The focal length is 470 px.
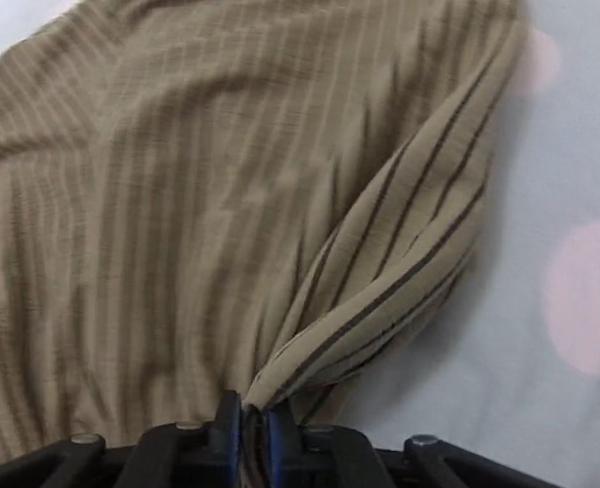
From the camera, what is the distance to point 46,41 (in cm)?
33.5

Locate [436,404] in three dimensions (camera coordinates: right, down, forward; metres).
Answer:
(0.058, 0.065, 0.185)

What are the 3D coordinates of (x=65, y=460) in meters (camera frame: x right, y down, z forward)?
(-0.042, 0.039, 0.073)

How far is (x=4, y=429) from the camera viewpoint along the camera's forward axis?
20.8cm

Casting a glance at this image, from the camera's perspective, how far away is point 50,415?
211 millimetres

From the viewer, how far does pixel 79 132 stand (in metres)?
0.29

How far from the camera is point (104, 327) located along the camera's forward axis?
21.4 cm

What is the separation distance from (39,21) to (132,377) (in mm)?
455

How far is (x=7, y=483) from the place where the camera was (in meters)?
0.06

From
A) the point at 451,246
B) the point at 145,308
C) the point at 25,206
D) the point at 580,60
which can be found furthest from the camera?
the point at 25,206

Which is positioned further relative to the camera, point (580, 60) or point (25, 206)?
point (25, 206)

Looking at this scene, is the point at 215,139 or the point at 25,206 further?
the point at 25,206

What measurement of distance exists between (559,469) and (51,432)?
242mm

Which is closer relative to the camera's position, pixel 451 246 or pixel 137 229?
pixel 451 246

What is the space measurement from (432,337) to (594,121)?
157 millimetres

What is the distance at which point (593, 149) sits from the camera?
0.22m

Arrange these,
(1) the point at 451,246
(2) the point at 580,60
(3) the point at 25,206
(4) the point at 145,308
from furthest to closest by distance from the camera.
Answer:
1. (3) the point at 25,206
2. (2) the point at 580,60
3. (4) the point at 145,308
4. (1) the point at 451,246

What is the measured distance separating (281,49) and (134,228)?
135 millimetres

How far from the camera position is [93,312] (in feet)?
0.72

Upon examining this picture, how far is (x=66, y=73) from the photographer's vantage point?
1.070ft

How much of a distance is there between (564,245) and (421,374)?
0.301 feet

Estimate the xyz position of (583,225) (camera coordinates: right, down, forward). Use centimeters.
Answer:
(13.7, -1.2, 20.1)

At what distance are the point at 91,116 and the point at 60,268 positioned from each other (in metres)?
0.11
